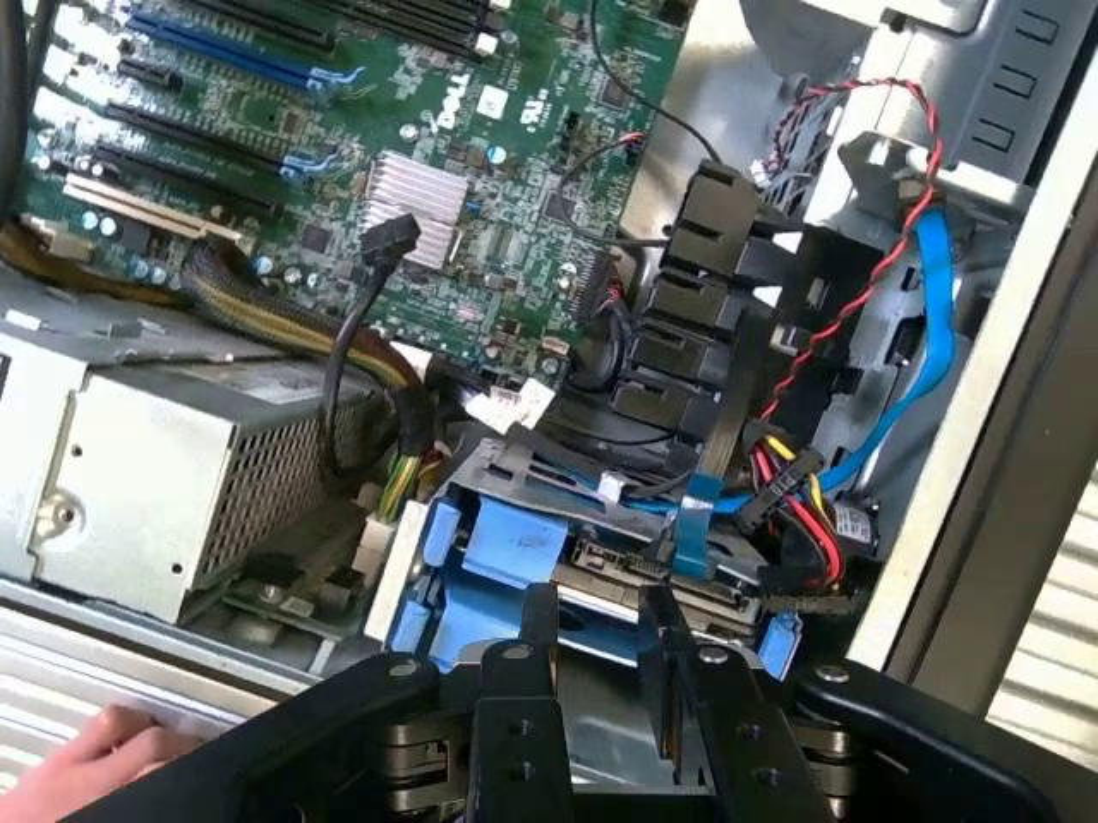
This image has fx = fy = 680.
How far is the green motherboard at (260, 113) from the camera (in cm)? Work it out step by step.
Actual size ≈ 28.4 cm
Edges: (49, 56), (620, 211)
Size in the image = √((620 − 49)² + (211 − 56)²) = 592 px
Depth = focal length × actual size / size in the image = 680 × 28.4 / 592 = 32.6 cm
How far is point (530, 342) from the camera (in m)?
0.331
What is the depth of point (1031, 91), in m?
0.231
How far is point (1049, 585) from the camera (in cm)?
36.6
